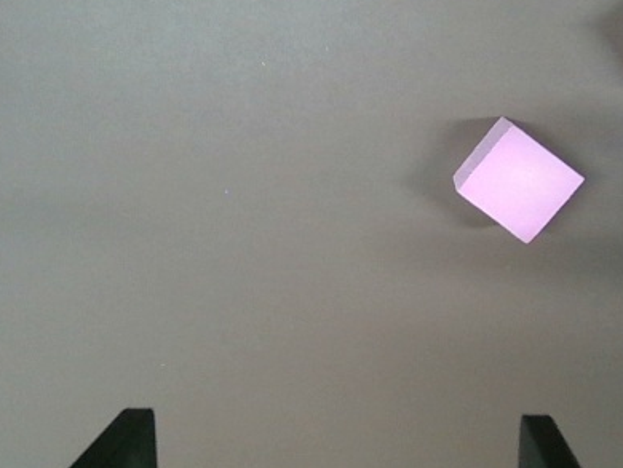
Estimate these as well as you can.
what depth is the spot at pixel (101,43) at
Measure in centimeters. Its depth is about 50.5cm.
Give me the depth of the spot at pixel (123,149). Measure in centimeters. About 52.5cm from the camera.
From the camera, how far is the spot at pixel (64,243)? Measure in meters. Estimated at 0.559m.
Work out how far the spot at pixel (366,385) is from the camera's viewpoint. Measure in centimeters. 54.2cm, roughly.
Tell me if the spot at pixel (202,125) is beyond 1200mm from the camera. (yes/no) No
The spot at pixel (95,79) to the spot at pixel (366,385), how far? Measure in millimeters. They're about 341mm apart.
